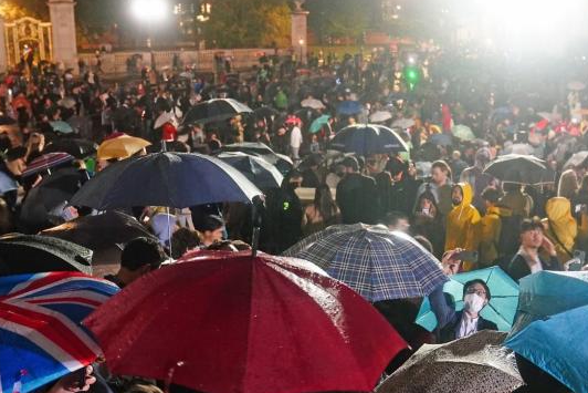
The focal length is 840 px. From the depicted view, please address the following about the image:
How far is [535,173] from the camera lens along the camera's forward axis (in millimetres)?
10122

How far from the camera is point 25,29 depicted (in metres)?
48.1

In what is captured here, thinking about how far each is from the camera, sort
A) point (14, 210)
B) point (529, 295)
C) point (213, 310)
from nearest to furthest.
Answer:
point (213, 310), point (529, 295), point (14, 210)

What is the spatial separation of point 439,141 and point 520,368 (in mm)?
10770

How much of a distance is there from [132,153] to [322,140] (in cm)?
809

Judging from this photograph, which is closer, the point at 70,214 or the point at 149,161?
the point at 149,161

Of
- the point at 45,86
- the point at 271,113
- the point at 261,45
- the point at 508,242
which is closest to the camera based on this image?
the point at 508,242

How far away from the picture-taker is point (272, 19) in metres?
62.0

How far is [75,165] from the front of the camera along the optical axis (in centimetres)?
1107

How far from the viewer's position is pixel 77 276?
439 cm

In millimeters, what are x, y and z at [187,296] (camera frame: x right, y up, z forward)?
(-445, -418, 3568)

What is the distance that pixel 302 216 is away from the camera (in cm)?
1021

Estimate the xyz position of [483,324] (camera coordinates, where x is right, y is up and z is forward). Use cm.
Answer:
(142, -96, 624)

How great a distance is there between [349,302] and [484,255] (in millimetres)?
5084

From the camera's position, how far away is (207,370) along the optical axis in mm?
3300

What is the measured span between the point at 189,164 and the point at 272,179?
3221 mm

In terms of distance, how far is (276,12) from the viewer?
6232cm

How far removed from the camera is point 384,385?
4458 millimetres

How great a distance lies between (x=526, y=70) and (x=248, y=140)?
26762 millimetres

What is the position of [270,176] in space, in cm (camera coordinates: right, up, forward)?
(-27, 23, 977)

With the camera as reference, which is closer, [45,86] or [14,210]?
[14,210]

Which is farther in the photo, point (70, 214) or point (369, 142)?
point (369, 142)

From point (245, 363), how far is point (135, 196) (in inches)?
133
